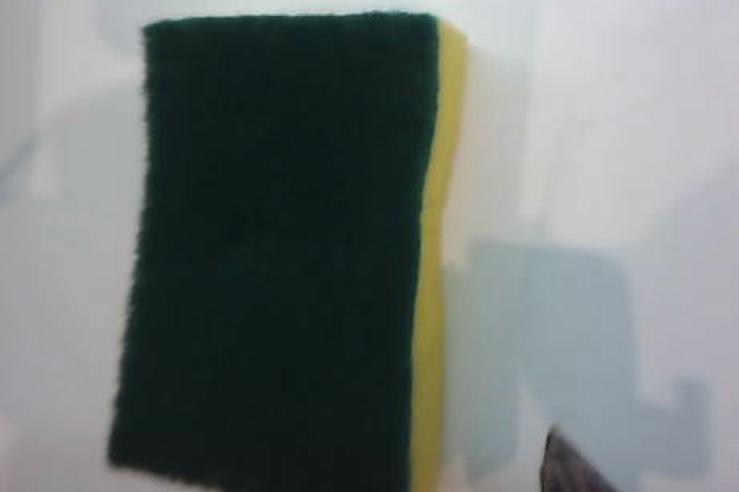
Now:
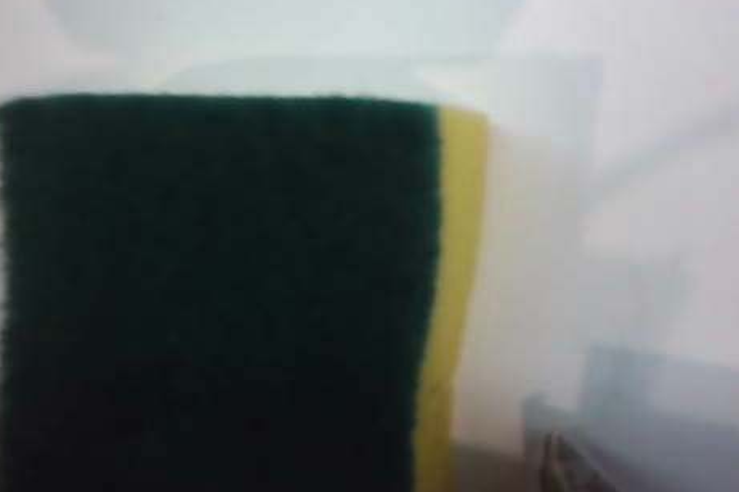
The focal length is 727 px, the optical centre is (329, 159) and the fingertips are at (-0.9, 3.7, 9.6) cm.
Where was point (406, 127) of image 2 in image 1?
[418, 31]
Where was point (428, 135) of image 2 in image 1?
[432, 35]
